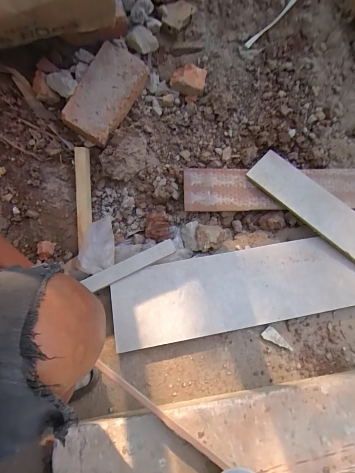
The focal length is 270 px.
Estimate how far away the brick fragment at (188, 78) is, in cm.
62.3
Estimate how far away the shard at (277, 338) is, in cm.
53.2
